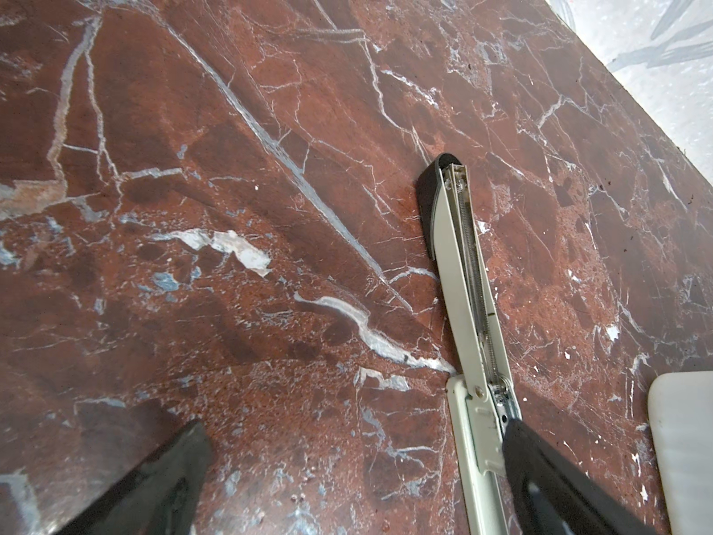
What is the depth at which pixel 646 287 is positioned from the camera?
335 millimetres

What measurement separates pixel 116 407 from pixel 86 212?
0.080 m

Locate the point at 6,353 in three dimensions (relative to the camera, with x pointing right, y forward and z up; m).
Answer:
(-0.133, 0.112, -0.030)

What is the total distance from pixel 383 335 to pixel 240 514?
0.105m

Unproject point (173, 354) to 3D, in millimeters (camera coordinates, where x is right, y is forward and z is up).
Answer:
(-83, 135, -37)

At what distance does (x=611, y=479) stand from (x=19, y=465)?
363mm

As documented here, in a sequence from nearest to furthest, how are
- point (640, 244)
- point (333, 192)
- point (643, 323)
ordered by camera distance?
point (333, 192) < point (643, 323) < point (640, 244)

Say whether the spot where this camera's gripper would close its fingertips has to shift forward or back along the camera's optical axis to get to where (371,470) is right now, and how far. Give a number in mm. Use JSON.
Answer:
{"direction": "forward", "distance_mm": 67}

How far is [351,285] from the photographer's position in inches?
7.13

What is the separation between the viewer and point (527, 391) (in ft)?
0.734

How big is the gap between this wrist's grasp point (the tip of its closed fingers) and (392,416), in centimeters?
8.7

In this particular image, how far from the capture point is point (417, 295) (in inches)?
7.89

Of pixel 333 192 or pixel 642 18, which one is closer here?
pixel 333 192

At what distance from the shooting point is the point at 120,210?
0.453 feet

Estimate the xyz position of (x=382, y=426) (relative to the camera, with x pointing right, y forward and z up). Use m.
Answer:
(0.015, 0.169, -0.084)

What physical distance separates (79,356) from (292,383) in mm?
89

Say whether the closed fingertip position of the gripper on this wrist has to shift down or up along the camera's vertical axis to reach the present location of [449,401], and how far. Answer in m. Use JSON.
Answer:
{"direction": "down", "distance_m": 0.028}

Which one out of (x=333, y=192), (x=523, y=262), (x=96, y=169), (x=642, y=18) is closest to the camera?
(x=96, y=169)

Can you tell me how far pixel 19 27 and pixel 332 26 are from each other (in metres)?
0.174

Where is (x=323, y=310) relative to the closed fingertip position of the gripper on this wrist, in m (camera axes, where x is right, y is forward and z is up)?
(-0.017, 0.076, 0.028)

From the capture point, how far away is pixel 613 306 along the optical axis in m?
0.298

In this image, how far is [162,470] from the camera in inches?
2.91

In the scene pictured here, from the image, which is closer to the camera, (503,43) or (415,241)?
(415,241)

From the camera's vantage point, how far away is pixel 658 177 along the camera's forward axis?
16.61 inches

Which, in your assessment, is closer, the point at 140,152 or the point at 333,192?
the point at 140,152

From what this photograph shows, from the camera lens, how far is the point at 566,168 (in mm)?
319

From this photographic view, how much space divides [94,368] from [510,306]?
25.5 centimetres
